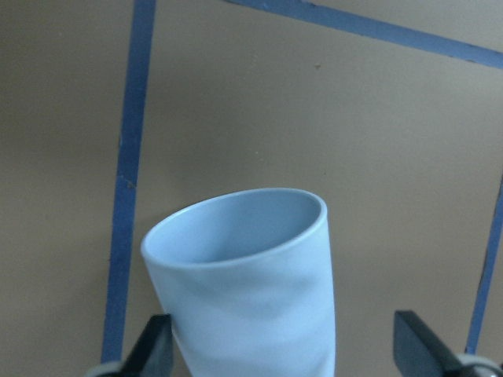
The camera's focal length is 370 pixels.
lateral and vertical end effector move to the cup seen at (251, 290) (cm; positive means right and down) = -1.2, -2.4
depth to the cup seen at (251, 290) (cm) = 13.2
